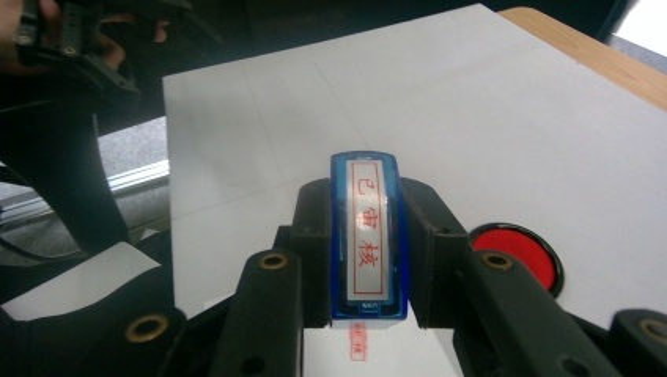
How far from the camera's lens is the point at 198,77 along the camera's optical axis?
459 mm

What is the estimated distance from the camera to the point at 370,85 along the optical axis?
1.373ft

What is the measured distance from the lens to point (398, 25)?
20.17 inches

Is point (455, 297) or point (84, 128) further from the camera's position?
point (84, 128)

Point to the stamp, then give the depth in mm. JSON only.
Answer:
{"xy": [367, 236], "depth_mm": 90}

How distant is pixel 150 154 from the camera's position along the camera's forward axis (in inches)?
54.82

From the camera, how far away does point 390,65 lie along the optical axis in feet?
1.455

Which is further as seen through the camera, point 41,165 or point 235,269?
point 41,165

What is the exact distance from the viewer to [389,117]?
37.8 centimetres

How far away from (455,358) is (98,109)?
1.257 feet

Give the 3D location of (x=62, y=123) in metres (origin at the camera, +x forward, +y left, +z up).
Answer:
(0.345, 0.275, 0.066)

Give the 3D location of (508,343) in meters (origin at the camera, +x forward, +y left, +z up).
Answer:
(0.052, -0.027, -0.024)

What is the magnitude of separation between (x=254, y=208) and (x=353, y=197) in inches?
9.05

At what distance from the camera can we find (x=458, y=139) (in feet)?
1.139

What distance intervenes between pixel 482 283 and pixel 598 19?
1.714 m

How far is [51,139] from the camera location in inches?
13.79

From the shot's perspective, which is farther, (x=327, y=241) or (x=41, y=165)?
(x=41, y=165)

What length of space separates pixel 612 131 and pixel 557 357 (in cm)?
39.1
